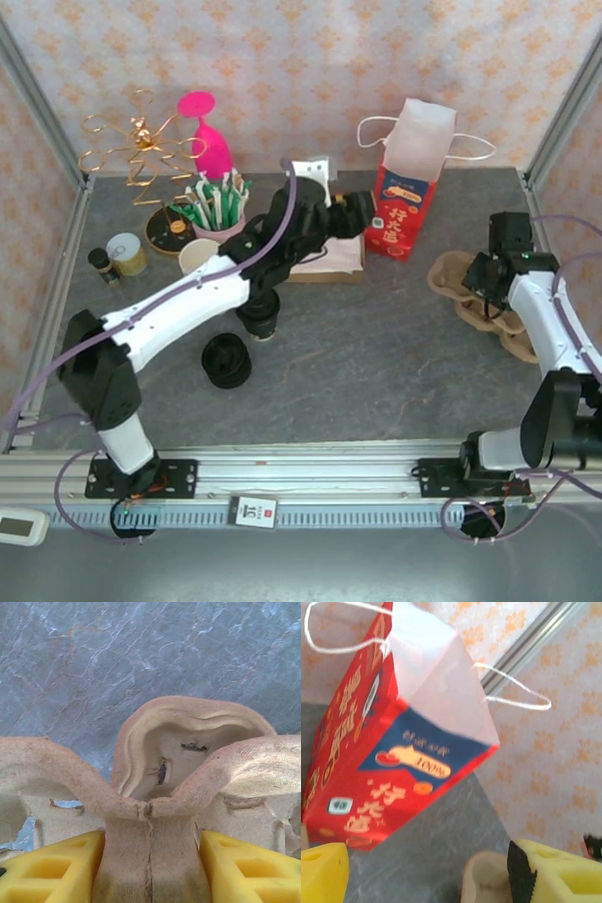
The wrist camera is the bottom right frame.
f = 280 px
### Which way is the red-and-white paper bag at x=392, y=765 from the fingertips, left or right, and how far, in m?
left by 0.033 m

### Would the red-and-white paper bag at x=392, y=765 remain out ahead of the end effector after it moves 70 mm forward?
yes

